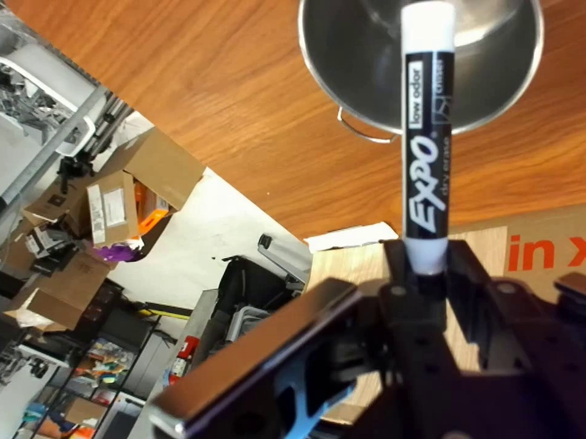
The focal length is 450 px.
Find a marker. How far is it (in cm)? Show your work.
Location: (436, 55)
Edges: (402, 138), (450, 138)
Span in the image = 450 - 402 = 48 px
Physical span ~ 1.6 cm
Depth = focal length * physical span / span in the image = 450 * 1.6 / 48 = 15.0 cm
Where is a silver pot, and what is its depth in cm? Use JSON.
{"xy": [350, 28], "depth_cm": 23.2}
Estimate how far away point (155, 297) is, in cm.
384.8
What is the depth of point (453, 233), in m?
0.394
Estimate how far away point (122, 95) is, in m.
0.382
